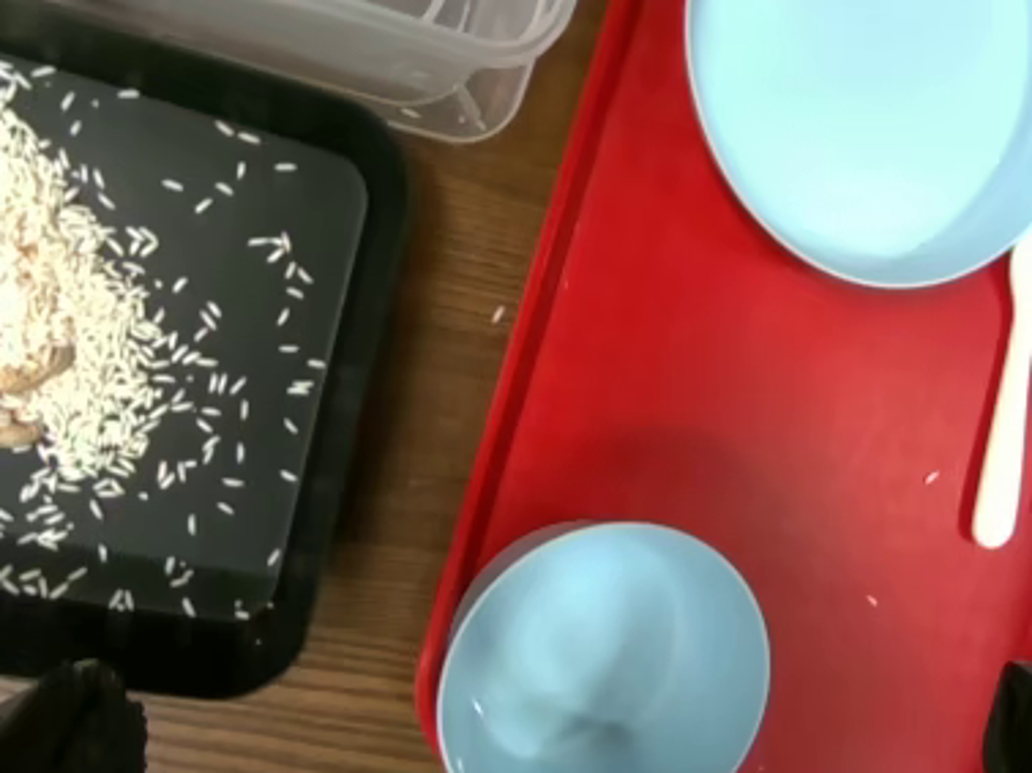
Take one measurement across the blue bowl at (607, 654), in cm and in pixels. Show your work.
Actual size ≈ 12.0 cm
Edge pixels: (440, 691), (765, 691)
Size in pixels = 765 − 440 = 325 px
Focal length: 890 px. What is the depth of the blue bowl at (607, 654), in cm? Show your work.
Distance from the camera = focal length × actual size / size in pixels = 890 × 12.0 / 325 = 32.9 cm
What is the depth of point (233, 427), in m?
0.295
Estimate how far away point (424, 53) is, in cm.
21.8
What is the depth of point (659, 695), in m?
0.351
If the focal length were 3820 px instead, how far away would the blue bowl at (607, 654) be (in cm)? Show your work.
Distance from the camera = focal length × actual size / size in pixels = 3820 × 12.0 / 325 = 141.0 cm
